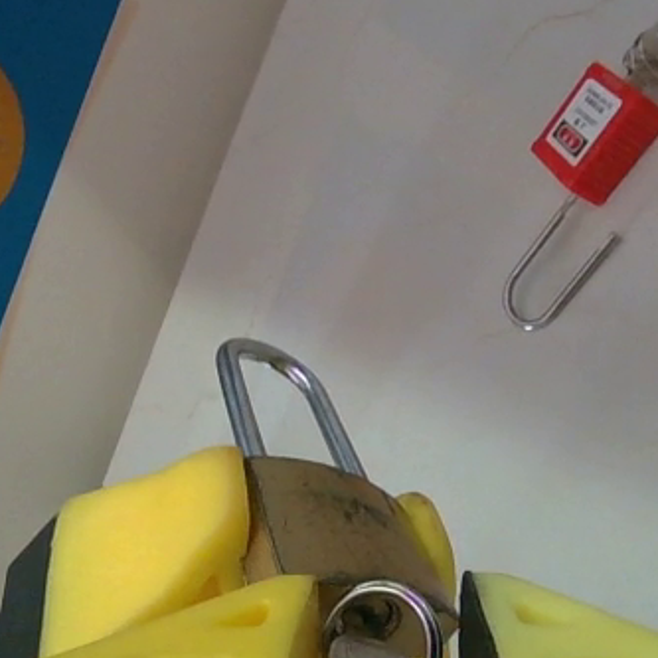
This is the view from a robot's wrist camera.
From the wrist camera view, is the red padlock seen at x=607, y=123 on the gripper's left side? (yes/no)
no
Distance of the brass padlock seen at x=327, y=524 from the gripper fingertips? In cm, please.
approx. 1.7 centimetres
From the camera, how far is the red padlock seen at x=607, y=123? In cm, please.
approx. 30.1 centimetres
